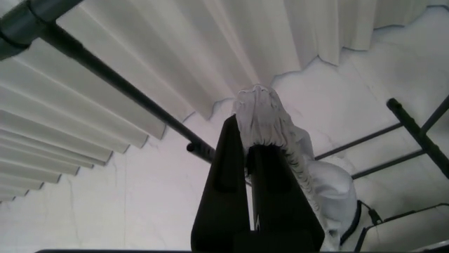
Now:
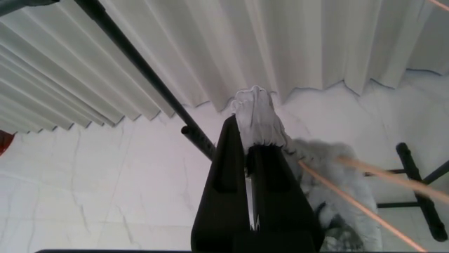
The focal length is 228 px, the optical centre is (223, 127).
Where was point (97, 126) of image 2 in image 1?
[87, 170]
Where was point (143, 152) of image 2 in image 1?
[143, 182]
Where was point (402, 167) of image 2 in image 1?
[398, 121]
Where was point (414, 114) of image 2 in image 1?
[392, 69]
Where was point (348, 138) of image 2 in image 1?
[339, 108]
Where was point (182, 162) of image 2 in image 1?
[186, 180]
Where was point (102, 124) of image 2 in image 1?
[92, 166]
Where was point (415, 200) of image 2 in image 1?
[420, 148]
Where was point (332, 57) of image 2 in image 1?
[302, 36]
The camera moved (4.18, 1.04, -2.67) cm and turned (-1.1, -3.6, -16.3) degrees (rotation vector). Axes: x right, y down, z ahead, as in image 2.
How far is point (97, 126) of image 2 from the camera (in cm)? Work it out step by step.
In image 1: (87, 170)
Lens distortion: small
Corrected for the turn = (87, 170) rotated by (1.1, 3.6, 16.3) degrees = (100, 128)
Shift in x = 100 - 97 = 3 px, too small to triangulate
Estimated depth ≈ 185.9 cm
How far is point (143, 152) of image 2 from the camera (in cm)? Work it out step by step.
In image 1: (143, 182)
Lens distortion: small
Corrected for the turn = (143, 182) rotated by (1.1, 3.6, 16.3) degrees = (148, 154)
Shift in x = 148 - 143 = 5 px, too small to triangulate
Estimated depth ≈ 156.7 cm
